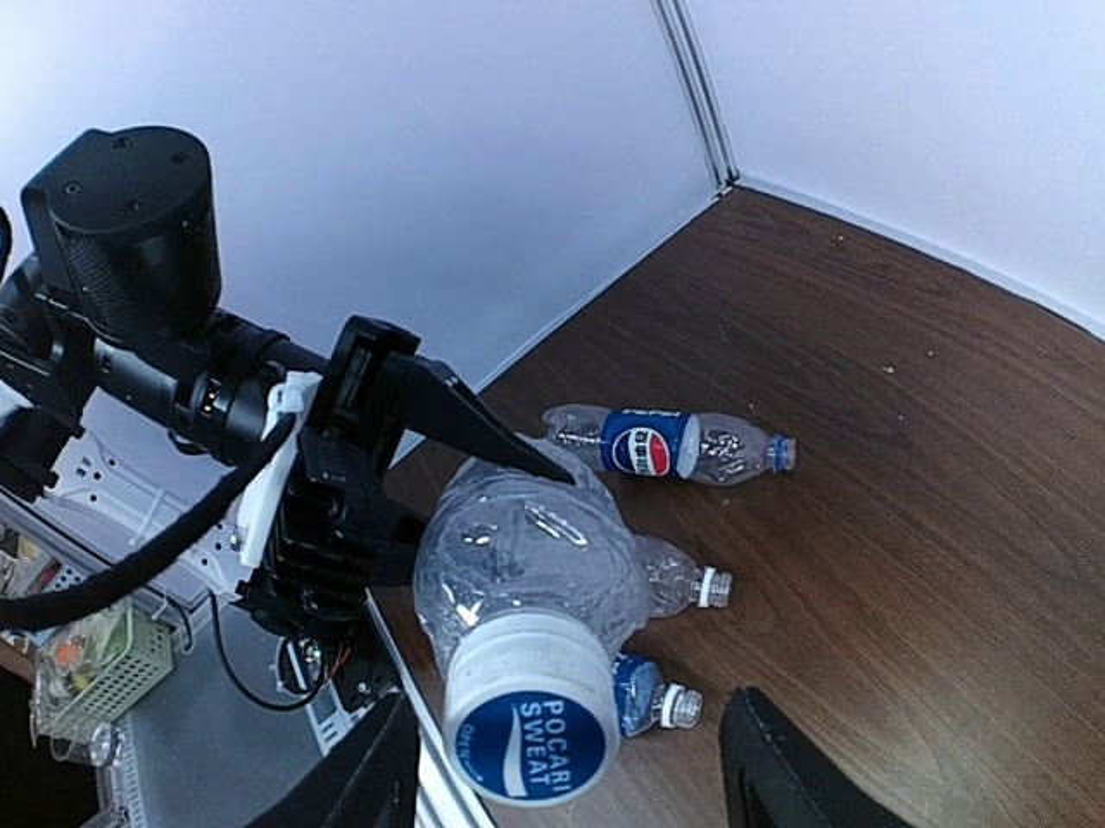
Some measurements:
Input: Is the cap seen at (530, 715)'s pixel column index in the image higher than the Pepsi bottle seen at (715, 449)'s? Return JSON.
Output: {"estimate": "no"}
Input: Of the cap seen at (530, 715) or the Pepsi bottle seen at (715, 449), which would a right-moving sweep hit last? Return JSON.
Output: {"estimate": "the Pepsi bottle"}
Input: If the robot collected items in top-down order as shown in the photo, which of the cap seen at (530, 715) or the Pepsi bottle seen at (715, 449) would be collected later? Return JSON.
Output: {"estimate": "the cap"}
